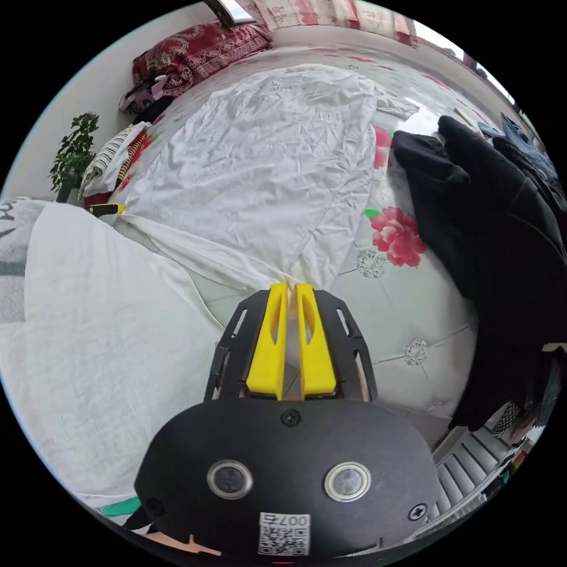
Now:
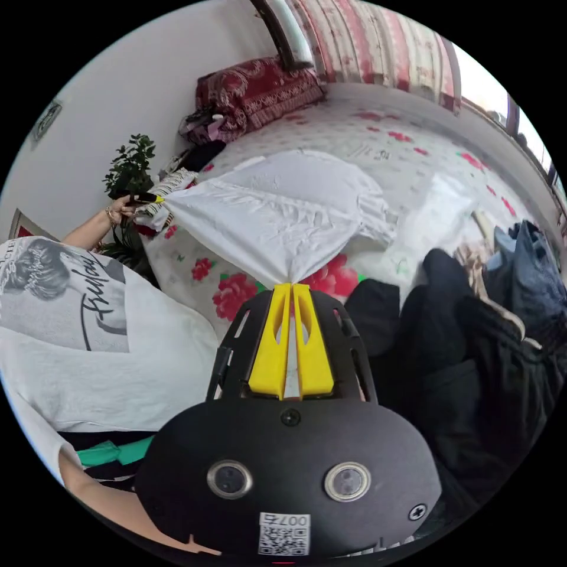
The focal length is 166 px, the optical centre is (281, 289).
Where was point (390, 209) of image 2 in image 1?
[385, 94]
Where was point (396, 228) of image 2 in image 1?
[399, 106]
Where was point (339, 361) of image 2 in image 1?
on the gripper
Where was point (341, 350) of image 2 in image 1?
on the gripper
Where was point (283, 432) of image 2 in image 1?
on the gripper
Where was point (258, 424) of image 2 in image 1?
on the gripper
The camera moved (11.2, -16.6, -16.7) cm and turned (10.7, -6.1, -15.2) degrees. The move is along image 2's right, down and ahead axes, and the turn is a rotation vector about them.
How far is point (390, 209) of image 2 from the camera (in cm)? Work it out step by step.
Match in image 1: (385, 94)
Lens distortion: too large to triangulate
Depth ≈ 42.1 cm
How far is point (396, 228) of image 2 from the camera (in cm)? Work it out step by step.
Match in image 1: (399, 106)
Lens distortion: too large to triangulate
Depth ≈ 39.6 cm
